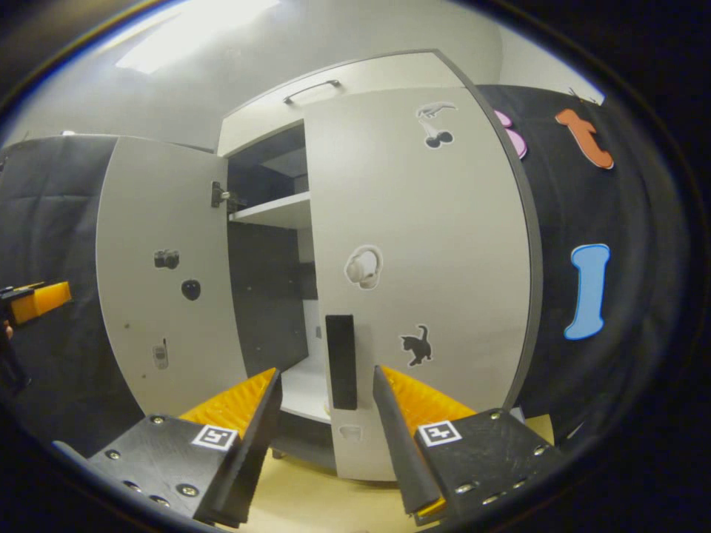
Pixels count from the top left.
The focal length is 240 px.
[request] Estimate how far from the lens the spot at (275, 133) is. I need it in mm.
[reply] Looks like 365 mm.
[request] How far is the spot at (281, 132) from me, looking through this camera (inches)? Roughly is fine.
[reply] I'd say 14 in.
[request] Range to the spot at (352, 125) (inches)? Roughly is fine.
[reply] It's 12 in away.
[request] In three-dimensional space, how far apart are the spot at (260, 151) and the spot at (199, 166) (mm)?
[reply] I get 135 mm.
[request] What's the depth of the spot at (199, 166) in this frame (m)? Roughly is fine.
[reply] It's roughly 0.35 m from the lens.
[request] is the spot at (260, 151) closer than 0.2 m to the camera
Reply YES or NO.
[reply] NO
